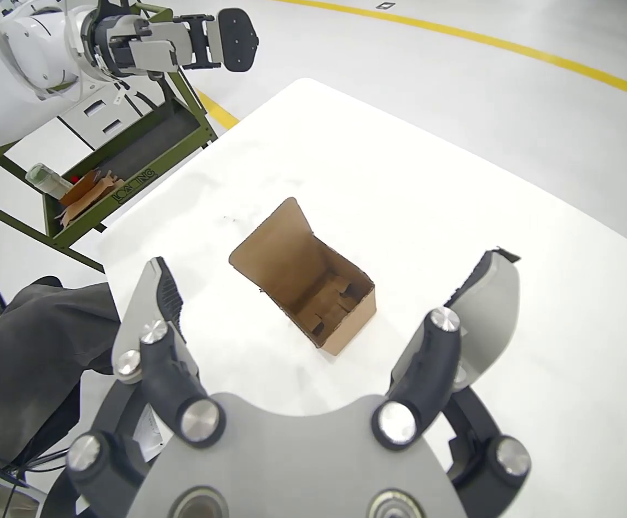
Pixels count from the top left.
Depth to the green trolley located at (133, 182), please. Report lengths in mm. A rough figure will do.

766

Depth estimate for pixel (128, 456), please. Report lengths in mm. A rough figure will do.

68

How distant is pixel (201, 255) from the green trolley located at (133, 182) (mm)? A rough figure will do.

538

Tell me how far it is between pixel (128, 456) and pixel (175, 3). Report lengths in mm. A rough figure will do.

4758

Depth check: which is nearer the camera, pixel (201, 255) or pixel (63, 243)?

pixel (201, 255)

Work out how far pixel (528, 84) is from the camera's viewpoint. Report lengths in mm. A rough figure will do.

1263

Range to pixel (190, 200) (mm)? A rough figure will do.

504

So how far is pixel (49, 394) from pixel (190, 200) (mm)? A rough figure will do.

461

